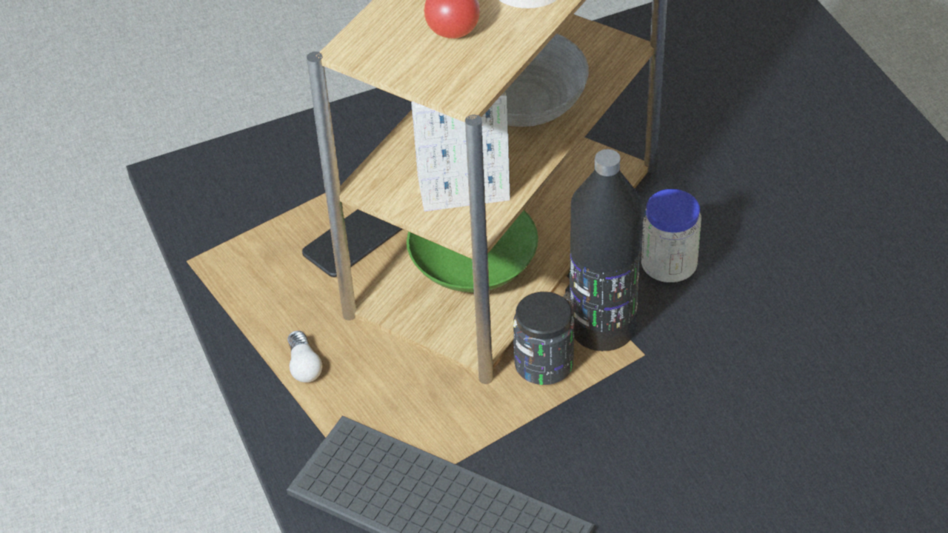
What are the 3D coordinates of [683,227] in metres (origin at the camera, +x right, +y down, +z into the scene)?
(0.276, -0.051, 2.290)

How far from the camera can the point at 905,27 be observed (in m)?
3.837

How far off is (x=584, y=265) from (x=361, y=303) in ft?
1.116

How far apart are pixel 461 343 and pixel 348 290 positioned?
0.165 metres

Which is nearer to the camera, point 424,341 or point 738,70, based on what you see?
point 424,341

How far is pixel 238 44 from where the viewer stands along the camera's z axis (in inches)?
152.79

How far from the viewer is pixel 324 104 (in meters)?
2.056

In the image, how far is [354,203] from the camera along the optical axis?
2168 millimetres

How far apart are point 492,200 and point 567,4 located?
0.261 metres

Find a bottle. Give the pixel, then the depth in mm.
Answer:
[605,256], 2155 mm

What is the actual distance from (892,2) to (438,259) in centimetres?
188.9

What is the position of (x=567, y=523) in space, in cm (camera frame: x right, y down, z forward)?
(11.3, 30.9, 209.3)

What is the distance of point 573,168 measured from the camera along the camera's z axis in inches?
98.91

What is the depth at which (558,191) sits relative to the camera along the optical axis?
2482mm

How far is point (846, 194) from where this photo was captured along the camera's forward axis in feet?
8.105

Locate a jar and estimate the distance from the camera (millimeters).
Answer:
[543, 338], 2185 millimeters

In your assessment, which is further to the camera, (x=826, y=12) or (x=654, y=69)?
(x=826, y=12)

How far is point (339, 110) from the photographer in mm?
2628

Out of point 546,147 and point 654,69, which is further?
point 654,69
